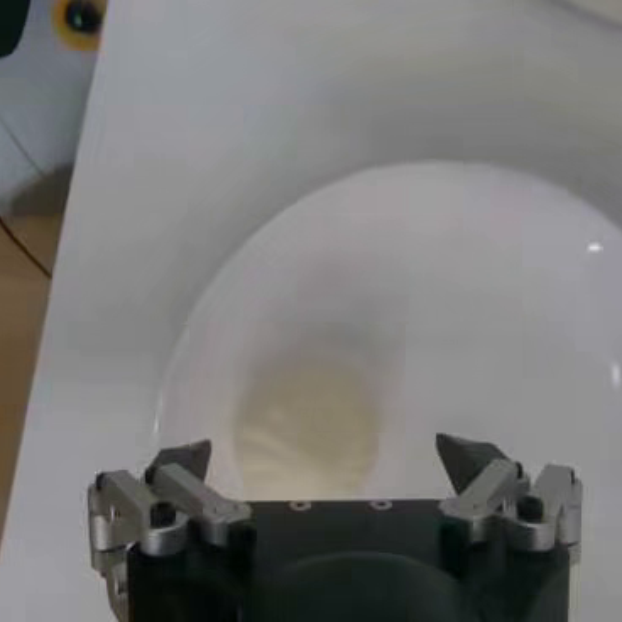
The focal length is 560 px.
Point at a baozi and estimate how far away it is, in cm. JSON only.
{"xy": [306, 423], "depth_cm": 30.8}
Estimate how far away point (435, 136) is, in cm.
31.8
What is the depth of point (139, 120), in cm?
30.0
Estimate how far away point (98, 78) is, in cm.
29.7
